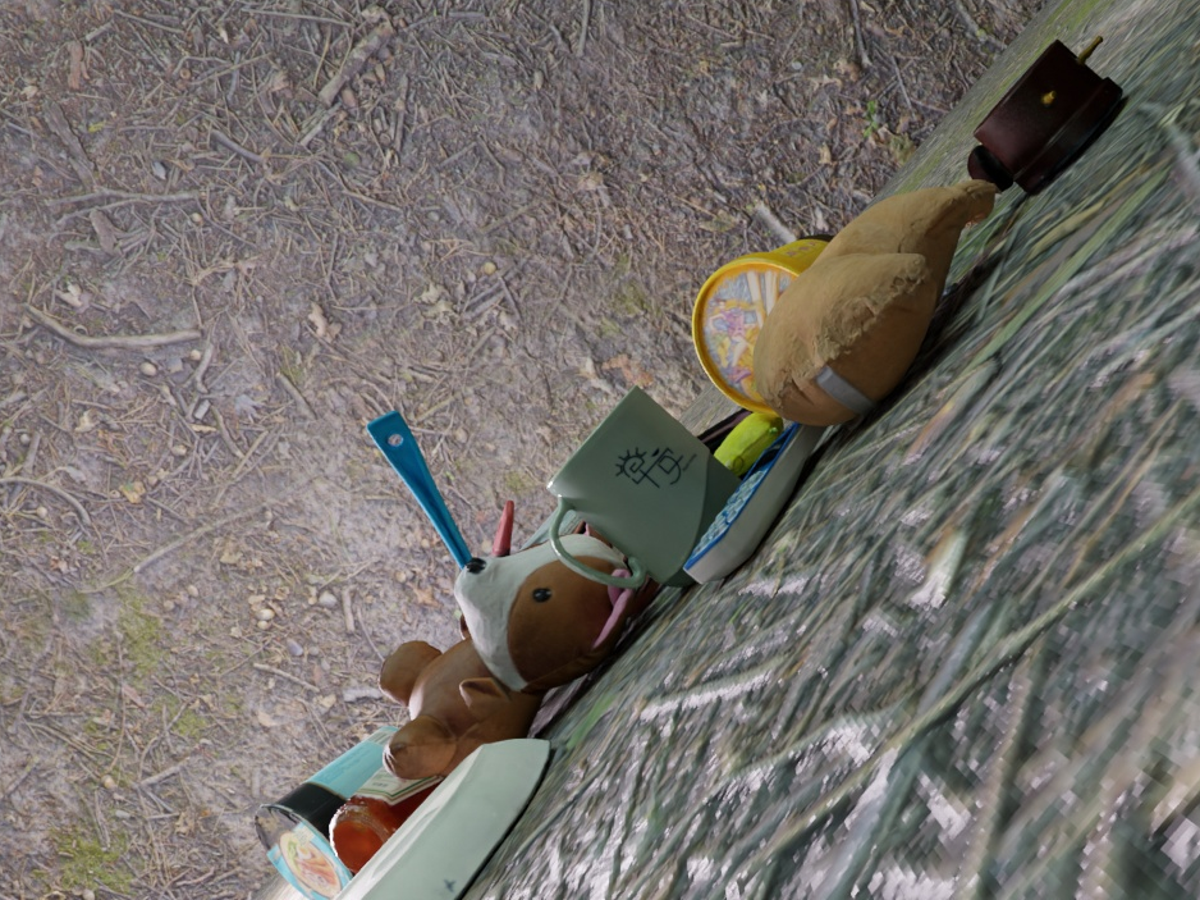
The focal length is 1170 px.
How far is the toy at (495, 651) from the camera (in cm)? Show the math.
Edges: (385, 768), (614, 549)
Actual size parallel to the image plane ≈ 21.1 cm
Size in pixels = √((614 − 385)² + (768 − 549)²) = 317 px
Distance = focal length × actual size / size in pixels = 1170 × 21.1 / 317 = 77.9 cm
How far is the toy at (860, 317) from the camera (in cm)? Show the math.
Edges: (972, 178), (816, 426)
Actual size parallel to the image plane ≈ 17.1 cm
Size in pixels = √((972 − 816)² + (426 − 178)²) = 293 px
Distance = focal length × actual size / size in pixels = 1170 × 17.1 / 293 = 68.3 cm
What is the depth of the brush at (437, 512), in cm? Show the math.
Edges: (381, 414), (522, 687)
Actual size parallel to the image plane ≈ 22.6 cm
Size in pixels = √((522 − 381)² + (687 − 414)²) = 307 px
Distance = focal length × actual size / size in pixels = 1170 × 22.6 / 307 = 86.1 cm
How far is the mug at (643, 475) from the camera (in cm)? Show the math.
Edges: (560, 469), (693, 582)
Actual size parallel to the image plane ≈ 10.7 cm
Size in pixels = √((693 − 560)² + (582 − 469)²) = 175 px
Distance = focal length × actual size / size in pixels = 1170 × 10.7 / 175 = 71.5 cm
